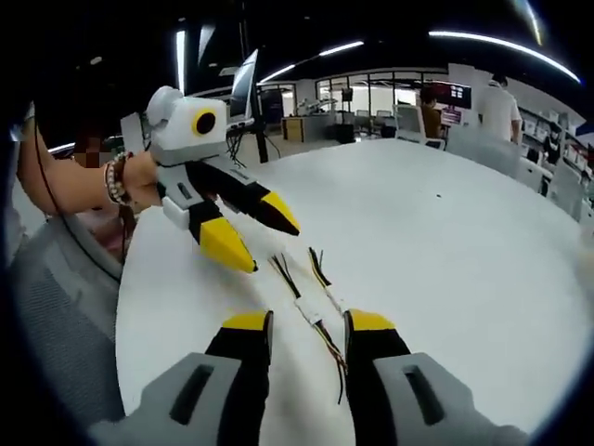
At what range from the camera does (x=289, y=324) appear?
0.540 feet

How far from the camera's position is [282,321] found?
16.8 centimetres

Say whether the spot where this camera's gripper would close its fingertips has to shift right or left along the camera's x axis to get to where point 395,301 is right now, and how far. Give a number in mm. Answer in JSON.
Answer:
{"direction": "right", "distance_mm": 80}

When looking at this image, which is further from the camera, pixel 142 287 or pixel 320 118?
pixel 320 118

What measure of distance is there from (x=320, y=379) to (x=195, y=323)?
0.136 meters

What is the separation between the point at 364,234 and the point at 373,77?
6.137 m

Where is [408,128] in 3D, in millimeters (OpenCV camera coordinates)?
(1171, -1088, 1771)

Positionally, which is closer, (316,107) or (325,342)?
(325,342)

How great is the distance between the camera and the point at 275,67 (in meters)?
4.325

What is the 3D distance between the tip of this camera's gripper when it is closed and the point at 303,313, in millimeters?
55

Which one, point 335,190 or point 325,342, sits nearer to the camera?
point 325,342

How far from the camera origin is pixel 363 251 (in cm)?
23.7

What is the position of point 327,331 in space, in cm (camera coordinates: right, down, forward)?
(2.0, 9.3, 15.5)

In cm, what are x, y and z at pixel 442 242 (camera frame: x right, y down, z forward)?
(19.8, 2.3, 23.0)

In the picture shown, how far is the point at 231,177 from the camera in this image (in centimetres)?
18.3

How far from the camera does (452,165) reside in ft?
1.750

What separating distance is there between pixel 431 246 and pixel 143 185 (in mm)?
362

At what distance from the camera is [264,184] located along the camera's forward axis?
46.5 cm

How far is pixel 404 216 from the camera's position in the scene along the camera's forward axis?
0.293m

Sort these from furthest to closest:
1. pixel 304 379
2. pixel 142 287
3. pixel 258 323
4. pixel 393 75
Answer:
pixel 393 75
pixel 142 287
pixel 304 379
pixel 258 323

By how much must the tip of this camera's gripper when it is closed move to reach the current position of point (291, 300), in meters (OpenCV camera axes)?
(-0.024, 0.020, 0.061)

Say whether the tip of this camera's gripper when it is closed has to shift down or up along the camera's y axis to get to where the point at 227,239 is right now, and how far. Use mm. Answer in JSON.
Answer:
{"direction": "up", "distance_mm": 46}

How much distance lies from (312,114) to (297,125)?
595 millimetres

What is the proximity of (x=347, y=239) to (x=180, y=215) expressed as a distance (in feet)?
0.665

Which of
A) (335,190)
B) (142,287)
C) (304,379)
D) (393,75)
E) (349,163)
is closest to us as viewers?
(304,379)

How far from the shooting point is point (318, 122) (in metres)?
4.522

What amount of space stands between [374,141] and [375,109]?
4.984 metres
